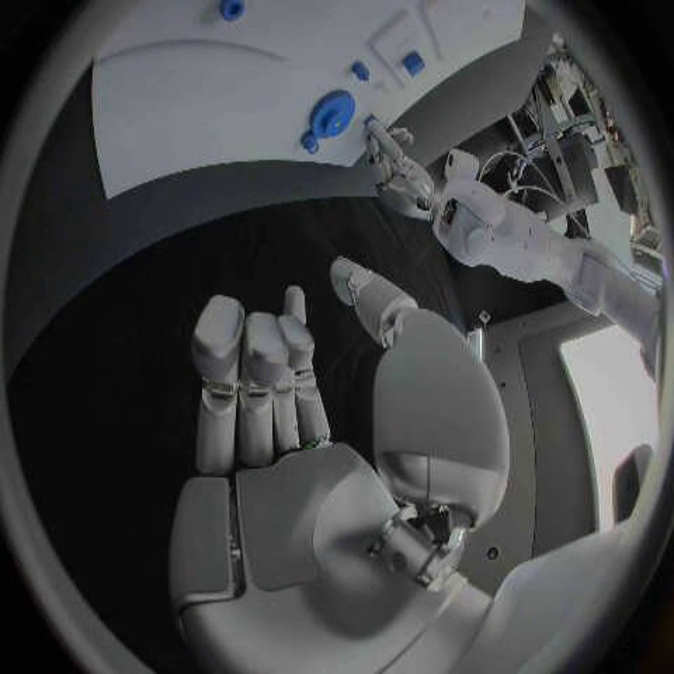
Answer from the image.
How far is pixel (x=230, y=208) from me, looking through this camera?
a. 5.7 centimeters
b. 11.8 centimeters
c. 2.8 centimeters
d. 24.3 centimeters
d.
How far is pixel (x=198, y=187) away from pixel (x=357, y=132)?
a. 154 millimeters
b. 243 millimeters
b.
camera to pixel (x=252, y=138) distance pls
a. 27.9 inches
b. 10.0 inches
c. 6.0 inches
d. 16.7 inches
c.
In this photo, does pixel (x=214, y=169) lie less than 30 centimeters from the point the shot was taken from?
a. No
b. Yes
b.
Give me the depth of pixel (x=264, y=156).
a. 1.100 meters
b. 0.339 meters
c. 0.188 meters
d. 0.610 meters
c.
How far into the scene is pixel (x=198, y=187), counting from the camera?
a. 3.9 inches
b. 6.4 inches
b.
